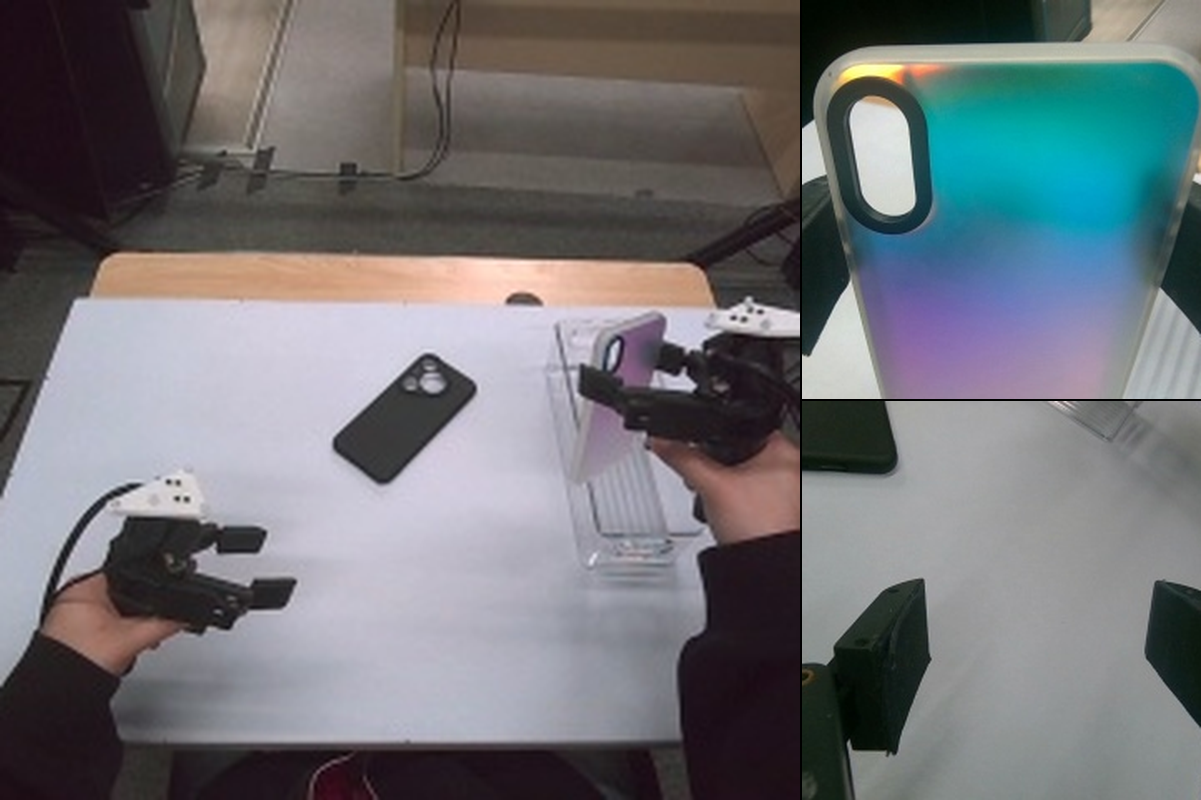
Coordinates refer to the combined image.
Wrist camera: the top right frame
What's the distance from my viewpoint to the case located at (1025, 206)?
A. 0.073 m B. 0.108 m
A.
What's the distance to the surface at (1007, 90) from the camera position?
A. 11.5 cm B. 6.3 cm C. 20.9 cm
B.
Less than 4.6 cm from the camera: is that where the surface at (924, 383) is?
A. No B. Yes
A.
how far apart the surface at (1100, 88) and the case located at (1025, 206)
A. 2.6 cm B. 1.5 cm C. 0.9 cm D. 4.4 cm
A.
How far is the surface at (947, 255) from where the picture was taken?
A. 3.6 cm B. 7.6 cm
B.
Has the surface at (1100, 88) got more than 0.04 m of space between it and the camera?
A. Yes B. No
A.
